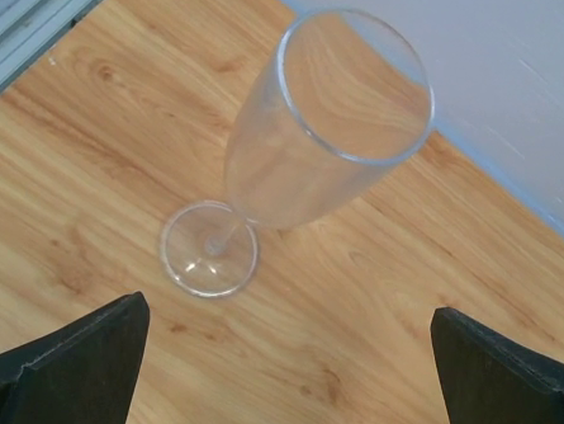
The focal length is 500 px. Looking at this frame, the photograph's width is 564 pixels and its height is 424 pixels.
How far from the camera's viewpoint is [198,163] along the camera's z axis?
1.160 feet

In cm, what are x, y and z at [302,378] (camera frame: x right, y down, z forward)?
(1.4, 11.4, 33.0)

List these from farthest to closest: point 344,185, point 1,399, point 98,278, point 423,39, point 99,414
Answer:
point 423,39
point 98,278
point 344,185
point 99,414
point 1,399

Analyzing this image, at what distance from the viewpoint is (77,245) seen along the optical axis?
1.010ft

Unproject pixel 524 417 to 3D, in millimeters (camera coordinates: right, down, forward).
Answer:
(45, 38, 87)

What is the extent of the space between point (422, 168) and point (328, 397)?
0.208 meters

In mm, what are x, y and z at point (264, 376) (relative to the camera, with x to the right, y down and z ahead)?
(-12, 109, 321)

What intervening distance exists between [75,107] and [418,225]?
0.887ft

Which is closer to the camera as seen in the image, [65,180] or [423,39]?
[65,180]

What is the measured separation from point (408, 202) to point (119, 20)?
0.259m

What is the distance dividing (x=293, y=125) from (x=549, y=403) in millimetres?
95

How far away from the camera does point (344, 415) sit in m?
0.331

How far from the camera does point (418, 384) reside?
35.9 centimetres

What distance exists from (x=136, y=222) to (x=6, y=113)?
0.345 ft

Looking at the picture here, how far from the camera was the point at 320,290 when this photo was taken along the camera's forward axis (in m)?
0.355

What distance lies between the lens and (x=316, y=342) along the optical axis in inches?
13.45

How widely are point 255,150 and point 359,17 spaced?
5.4cm

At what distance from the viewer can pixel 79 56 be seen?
348 mm

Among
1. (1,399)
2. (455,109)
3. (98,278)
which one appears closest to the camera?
(1,399)

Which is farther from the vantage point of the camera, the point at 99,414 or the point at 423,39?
the point at 423,39

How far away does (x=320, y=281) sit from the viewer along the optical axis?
0.357 meters

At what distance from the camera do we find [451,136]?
0.443m

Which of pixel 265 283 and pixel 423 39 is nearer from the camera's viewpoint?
pixel 265 283
